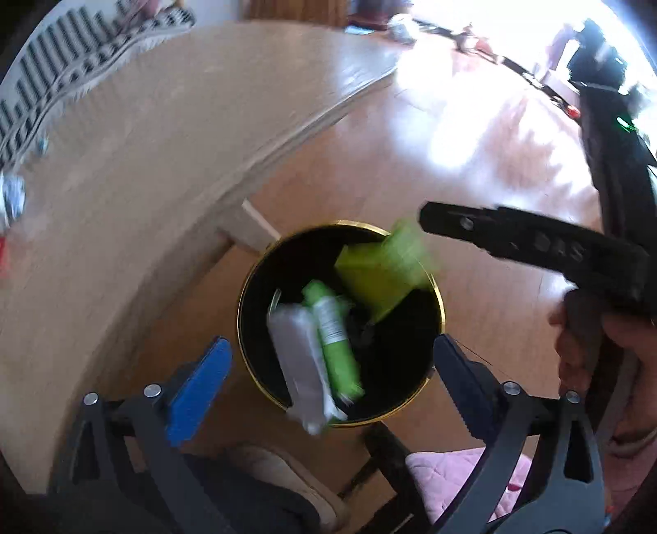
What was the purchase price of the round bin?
The price of the bin cannot be determined from this photo.
Is distance camera to the spot at (x=190, y=127) smaller than 8.1 cm? (Y/N)
N
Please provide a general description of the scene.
The view looks down on a round black bin with a gold-coloured rim, which stands on a shiny wooden floor beside a light-coloured table and contains green and white items, with a blurred yellow-green item at its upper side. A striped cloth lies on the table, and part of a pink quilted fabric is visible near the bottom. A person's hand is visible on the right beside black equipment, and a shoe can be seen at the lower left.
depth from camera for the light wooden table @ (x=144, y=164)
11.1 cm or so.
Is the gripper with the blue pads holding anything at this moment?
No, the gripper's jaws are open and nothing is held between them.
How far off is the light wooden table @ (x=144, y=164) from the spot at (x=446, y=138)?
Estimated: 101.0 cm.
dist the spot at (x=343, y=74) to the spot at (x=190, y=127)?
About 12.0 cm, straight-line.
